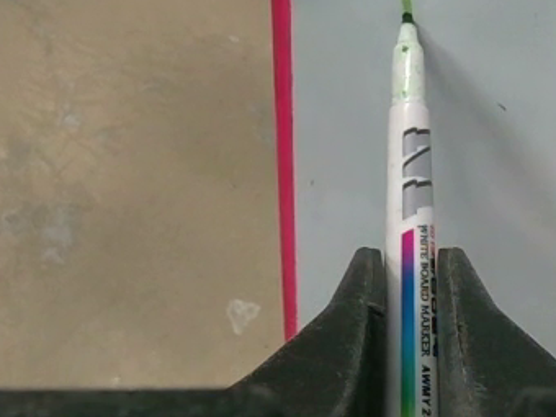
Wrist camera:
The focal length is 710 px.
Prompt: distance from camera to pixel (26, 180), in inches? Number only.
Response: 16

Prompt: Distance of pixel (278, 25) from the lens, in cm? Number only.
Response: 21

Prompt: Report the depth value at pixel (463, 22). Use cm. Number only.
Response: 18

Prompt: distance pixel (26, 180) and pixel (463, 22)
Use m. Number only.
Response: 0.30

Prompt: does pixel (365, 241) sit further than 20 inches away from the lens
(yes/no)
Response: No

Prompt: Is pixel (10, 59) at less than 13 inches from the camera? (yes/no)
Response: No

